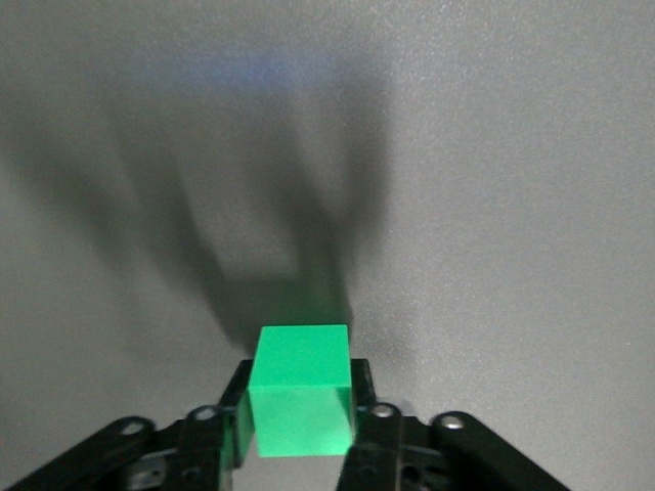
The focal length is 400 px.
Of the surface at x=161, y=321 and the surface at x=563, y=73, which is a longer way from the camera? Answer in JSON.
=> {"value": "surface at x=161, y=321"}
the depth at the surface at x=558, y=457 in centimeters? Answer in JSON.
=> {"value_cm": 19.7}
Tell me the distance from the viewpoint to the green cube @ x=299, y=384. Answer in centimeters. Answer in JSON.
=> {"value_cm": 13.1}
Estimate depth: the surface at x=513, y=453. Answer in centimeters. Answer in JSON.
=> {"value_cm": 9.7}
